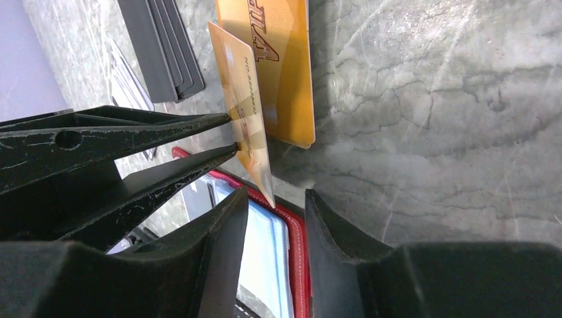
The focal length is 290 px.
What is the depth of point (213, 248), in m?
0.08
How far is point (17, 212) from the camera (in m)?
0.12
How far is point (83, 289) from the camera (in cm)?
3.3
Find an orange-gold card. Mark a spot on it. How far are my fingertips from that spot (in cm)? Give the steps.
Where the fingertips would meet: at (275, 193), depth ≈ 14.9 cm
Orange-gold card: at (232, 51), depth ≈ 12.4 cm
Ahead = object depth - fingertip depth = 12.4 - 14.9 = -2.5 cm
Right of the fingertips ≈ -1.7 cm
Down from the fingertips ≈ -6.5 cm
Distance = sqrt(ahead^2 + right^2 + down^2) = sqrt((-2.5)^2 + (-1.7)^2 + (-6.5)^2) = 7.2 cm
